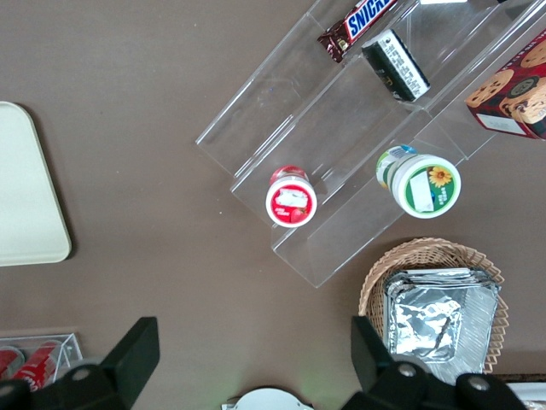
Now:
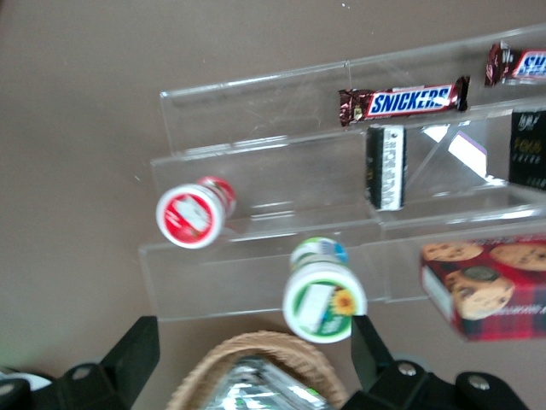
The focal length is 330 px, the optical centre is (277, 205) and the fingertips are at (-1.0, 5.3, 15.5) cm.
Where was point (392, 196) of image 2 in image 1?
[417, 83]
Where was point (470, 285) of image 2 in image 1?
[521, 99]
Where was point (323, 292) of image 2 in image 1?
[422, 179]
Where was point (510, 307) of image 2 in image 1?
out of view
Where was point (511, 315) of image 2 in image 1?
out of view
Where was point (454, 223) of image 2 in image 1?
[477, 66]
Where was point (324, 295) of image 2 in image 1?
[424, 180]
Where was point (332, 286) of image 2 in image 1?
[424, 171]
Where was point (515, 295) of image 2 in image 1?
out of view
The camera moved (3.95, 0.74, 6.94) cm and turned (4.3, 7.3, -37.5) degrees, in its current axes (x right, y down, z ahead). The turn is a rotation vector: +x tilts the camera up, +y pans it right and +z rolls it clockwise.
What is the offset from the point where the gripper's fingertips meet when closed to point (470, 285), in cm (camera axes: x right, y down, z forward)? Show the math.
Match in image 1: (521, 99)
Lens distortion: small, but the shift is too small to rely on once the turn is undone
Depth ~ 22.0 cm
Right of the camera ~ 13.1 cm
Down from the camera ~ 5.4 cm
From the fingertips = (right, down, depth) - fingertips = (13.1, 5.4, 22.0) - (-1.0, 5.3, 15.5) = (14.1, 0.1, 6.5) cm
Is that point where the fingertips would close? no
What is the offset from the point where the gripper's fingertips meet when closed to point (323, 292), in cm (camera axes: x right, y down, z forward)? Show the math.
Match in image 1: (422, 179)
Lens distortion: small
Corrected for the turn = (422, 179) rotated by (-4.3, -7.3, 37.5) degrees = (357, 280)
Shift in x = 357 - 323 = 34 px
Pixels from centre = 357 - 277 = 80 px
Depth = (focal length * move right - pixels from centre * move ahead) / shift = (330 * 3.95 - 80 * 6.94) / 34 = (1303.5 - 555.2) / 34 = 748.3 / 34 = 22.0 cm
Right of the camera = (x - centre x) * depth / focal length = (323 - 277) * 22.0 / 330 = 3.1 cm
Down from the camera = (y - centre y) * depth / focal length = (292 - 205) * 22.0 / 330 = 5.8 cm
From the fingertips = (right, down, depth) - fingertips = (3.1, 5.8, 22.0) - (-1.0, 5.3, 15.5) = (4.1, 0.5, 6.5) cm
Is that point where the fingertips would close? no
